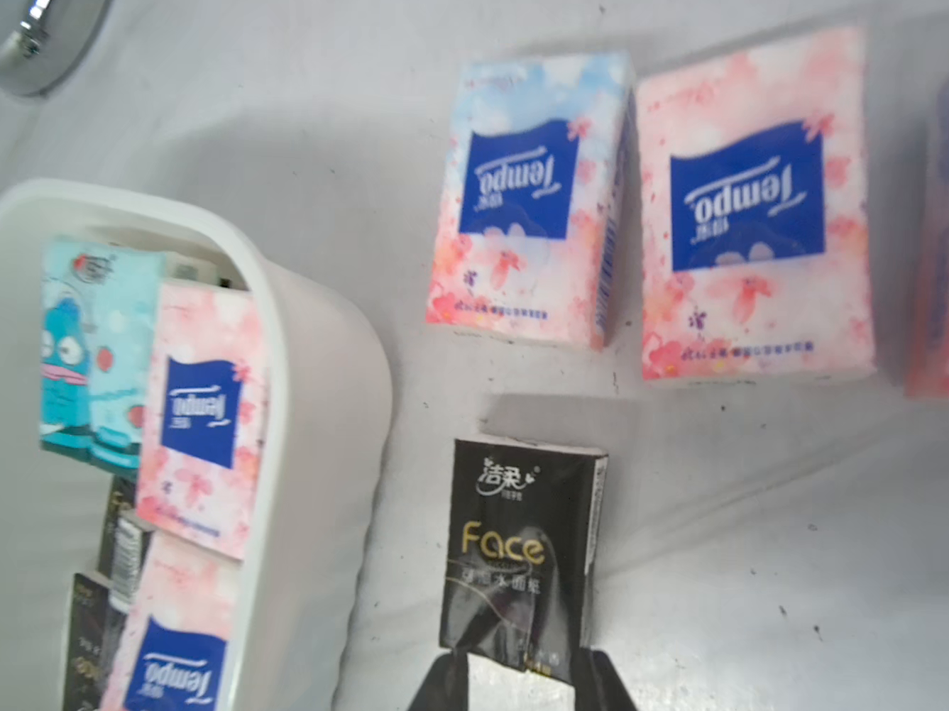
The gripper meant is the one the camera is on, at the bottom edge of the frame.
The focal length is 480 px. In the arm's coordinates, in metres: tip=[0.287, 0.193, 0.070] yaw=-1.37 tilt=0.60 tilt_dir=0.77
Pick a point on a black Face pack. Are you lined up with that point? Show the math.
Black Face pack: at (527, 490)
Spot straight below the gripper: (576, 607)
Gap right in the image ~ -0.014 m
Gap up in the image ~ 0.029 m
Image right, in the arm's axes = (cos(yaw), sin(yaw)) = (cos(-1.37), sin(-1.37)) = (0.199, -0.980)
Image up, in the arm's axes = (-sin(yaw), cos(yaw)) = (0.980, 0.199)
Move = gap right * image right + gap up * image up = -0.014 * (0.199, -0.980) + 0.029 * (0.980, 0.199) = (0.026, 0.019) m
Goal = tip + move = (0.287, 0.193) + (0.026, 0.019) = (0.313, 0.212) m
Length of the move = sqrt(0.026**2 + 0.019**2) = 0.032 m
Lined up (within 0.02 m)? 0.032 >= 0.02, so no
